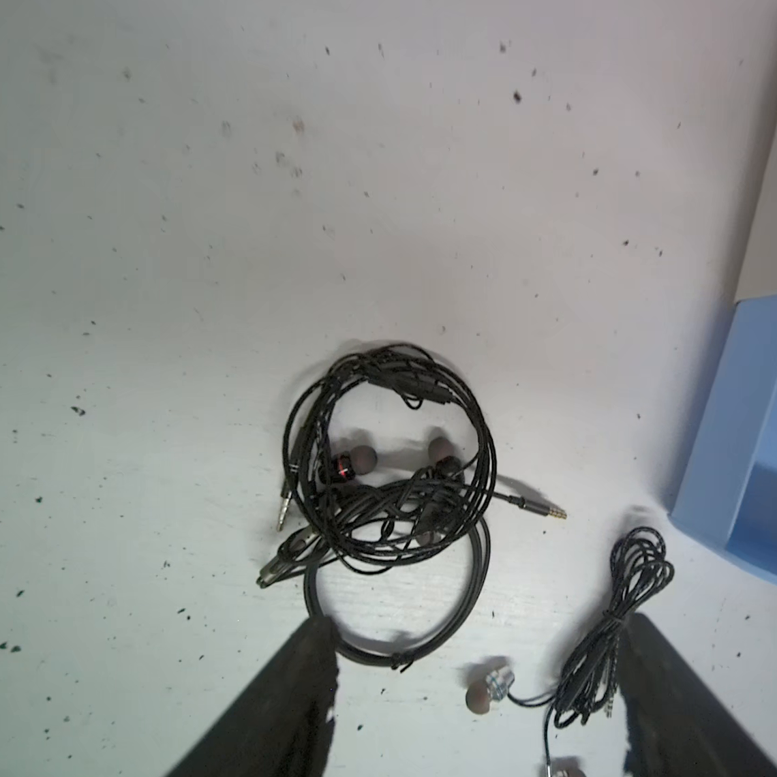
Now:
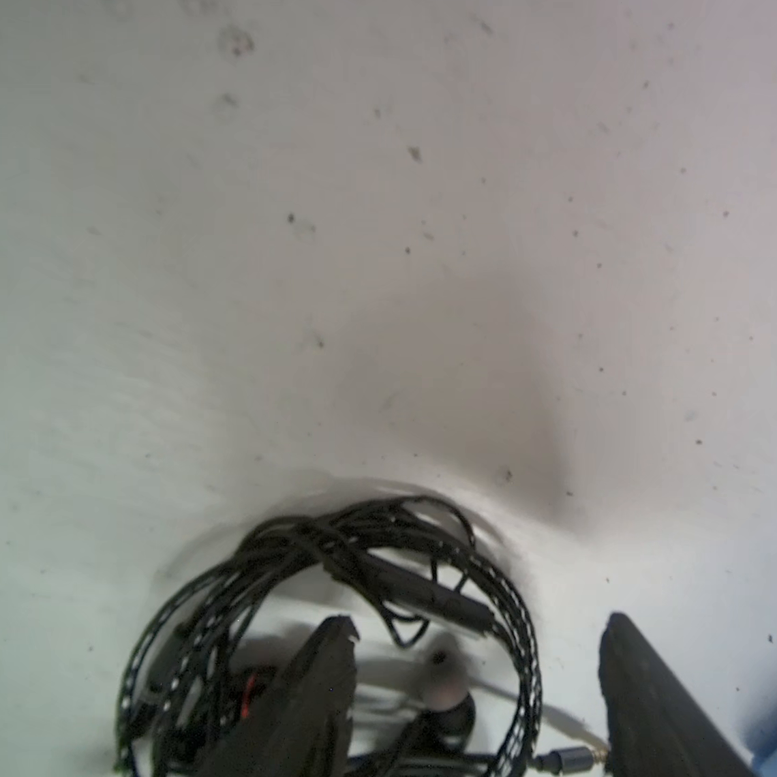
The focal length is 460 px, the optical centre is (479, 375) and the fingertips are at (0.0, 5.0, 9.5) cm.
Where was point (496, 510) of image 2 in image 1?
[443, 350]
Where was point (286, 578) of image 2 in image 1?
[348, 389]
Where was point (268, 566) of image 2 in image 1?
[342, 375]
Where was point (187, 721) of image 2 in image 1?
[312, 481]
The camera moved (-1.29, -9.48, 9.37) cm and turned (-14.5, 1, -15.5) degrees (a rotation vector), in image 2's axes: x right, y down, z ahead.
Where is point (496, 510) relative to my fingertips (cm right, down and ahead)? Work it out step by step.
Match in image 1: (443, 350)
Lens distortion: small
With the camera's turn undone = (443, 350) rotated by (14.5, -1, 15.5) degrees = (458, 220)
Parallax in y = 220 − 510 = -290 px
Pixels from centre = 220 − 375 = -155 px
Depth = (focal length × move down − pixels from centre × move ahead) / parallax = (460 × (-9.48) − (-155) × 9.37) / (-290) = (-4360.8 − (-1452.35)) / (-290) = -2908.45 / (-290) = 10.0 cm
Right of the camera = (x − centre x) × depth / focal length = (496 − 479) × 10.0 / 460 = 0.4 cm
Down from the camera = (y − centre y) × depth / focal length = (510 − 375) × 10.0 / 460 = 2.9 cm
From the fingertips = (right, down, depth) − fingertips = (0.4, 2.9, 10.0) − (0.0, 5.0, 9.5) = (0.4, -2.1, 0.5) cm
Would the fingertips close on that exact spot? no
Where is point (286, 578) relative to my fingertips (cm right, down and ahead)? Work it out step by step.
Match in image 1: (348, 389)
Lens distortion: small
With the camera's turn undone = (348, 389) rotated by (14.5, -1, 15.5) degrees = (352, 233)
Parallax in y = 233 − 578 = -345 px
Pixels from centre = 233 − 375 = -142 px
Depth = (focal length × move down − pixels from centre × move ahead) / parallax = (460 × (-9.48) − (-142) × 9.37) / (-345) = (-4360.8 − (-1330.54)) / (-345) = -3030.26 / (-345) = 8.8 cm
Right of the camera ≈ -3.7 cm
Down from the camera ≈ 3.6 cm
From the fingertips = (right, down, depth) − fingertips = (-3.7, 3.6, 8.8) − (0.0, 5.0, 9.5) = (-3.7, -1.4, -0.7) cm
Would the fingertips close on that exact spot? maybe
